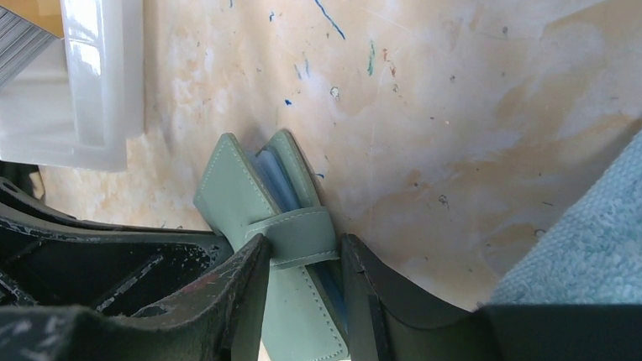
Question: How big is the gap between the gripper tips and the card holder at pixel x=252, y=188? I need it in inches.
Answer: roughly 1.3 in

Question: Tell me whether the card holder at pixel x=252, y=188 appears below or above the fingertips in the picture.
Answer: above

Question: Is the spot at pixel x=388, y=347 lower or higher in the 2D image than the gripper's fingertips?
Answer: lower

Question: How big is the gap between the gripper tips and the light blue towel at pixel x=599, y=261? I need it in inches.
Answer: roughly 3.8 in

